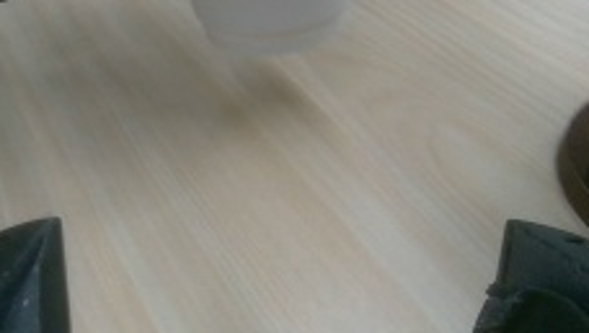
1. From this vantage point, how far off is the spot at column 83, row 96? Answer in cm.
26.7 cm.
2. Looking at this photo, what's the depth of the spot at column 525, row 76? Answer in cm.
28.3 cm.
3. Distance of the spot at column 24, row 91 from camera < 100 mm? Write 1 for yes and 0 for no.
0
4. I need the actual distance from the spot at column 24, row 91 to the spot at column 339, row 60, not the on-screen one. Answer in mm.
158 mm.
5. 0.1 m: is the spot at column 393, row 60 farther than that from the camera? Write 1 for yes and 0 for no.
1
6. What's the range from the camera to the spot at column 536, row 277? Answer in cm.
9.1 cm.
